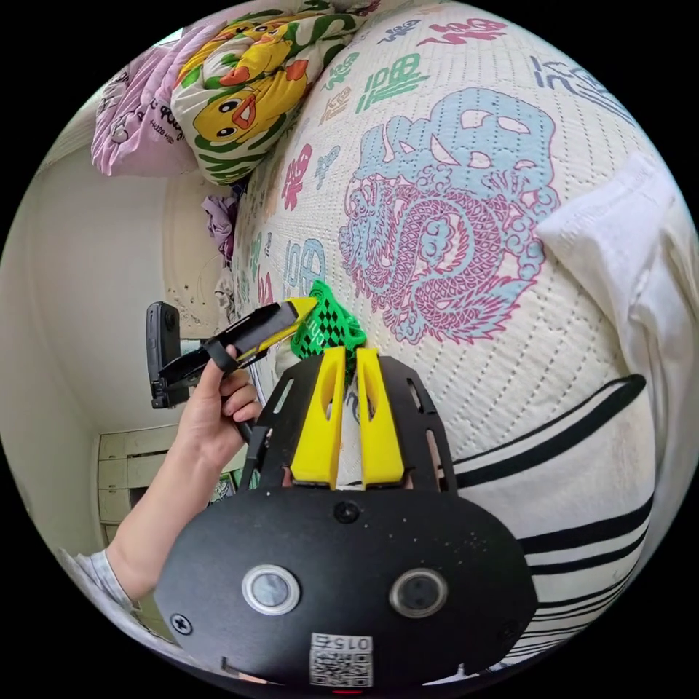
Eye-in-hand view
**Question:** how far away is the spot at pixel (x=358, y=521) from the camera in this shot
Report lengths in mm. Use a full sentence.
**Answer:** The distance from the camera to the spot at pixel (x=358, y=521) comes out to 42 mm.

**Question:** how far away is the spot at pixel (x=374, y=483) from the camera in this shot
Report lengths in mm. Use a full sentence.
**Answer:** The distance from the camera to the spot at pixel (x=374, y=483) comes out to 58 mm.

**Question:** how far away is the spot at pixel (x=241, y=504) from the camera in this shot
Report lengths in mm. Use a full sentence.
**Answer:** The distance from the camera to the spot at pixel (x=241, y=504) comes out to 43 mm.

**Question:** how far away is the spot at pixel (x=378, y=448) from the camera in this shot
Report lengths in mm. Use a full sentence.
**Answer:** The distance from the camera to the spot at pixel (x=378, y=448) comes out to 66 mm.

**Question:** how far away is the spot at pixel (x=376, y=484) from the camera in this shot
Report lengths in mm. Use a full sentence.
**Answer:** The distance from the camera to the spot at pixel (x=376, y=484) comes out to 58 mm.

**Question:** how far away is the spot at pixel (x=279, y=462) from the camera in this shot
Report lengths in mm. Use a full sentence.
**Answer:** The distance from the camera to the spot at pixel (x=279, y=462) comes out to 61 mm.

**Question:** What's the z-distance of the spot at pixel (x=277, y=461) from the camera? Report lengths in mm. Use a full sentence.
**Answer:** Measured from the camera, the spot at pixel (x=277, y=461) is 61 mm away.

